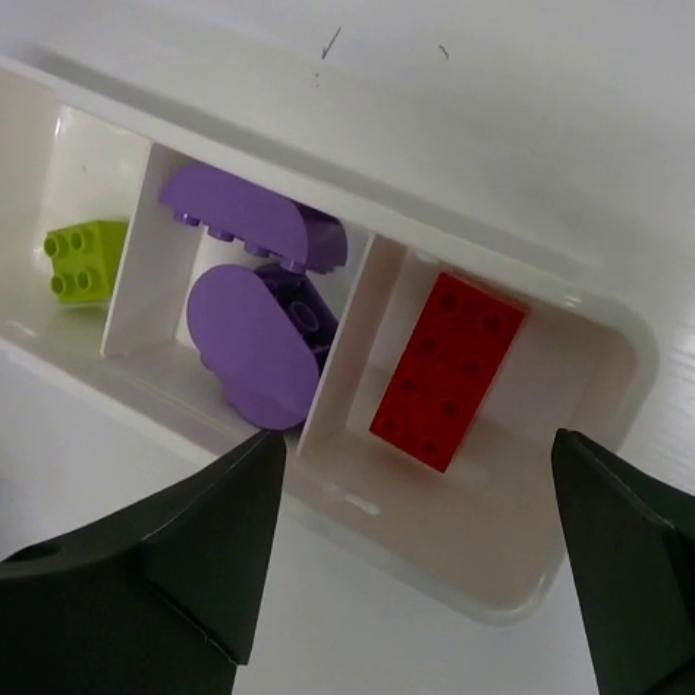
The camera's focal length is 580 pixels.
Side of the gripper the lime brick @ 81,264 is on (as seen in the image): left
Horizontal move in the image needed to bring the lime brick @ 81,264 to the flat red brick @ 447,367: right.
